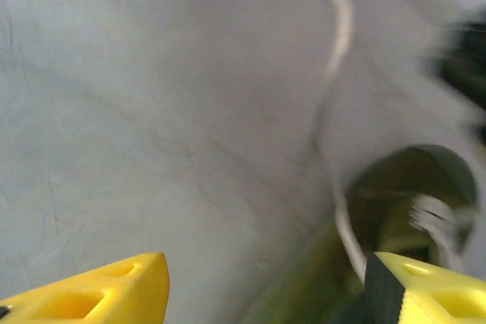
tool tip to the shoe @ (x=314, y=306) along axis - 67 millimetres
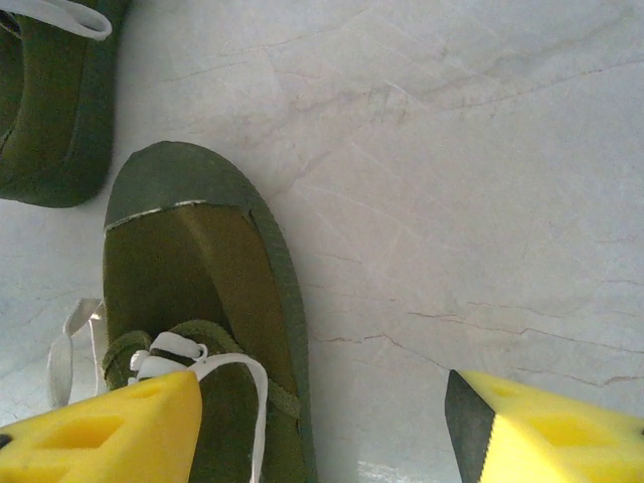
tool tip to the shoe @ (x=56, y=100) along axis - 159 millimetres
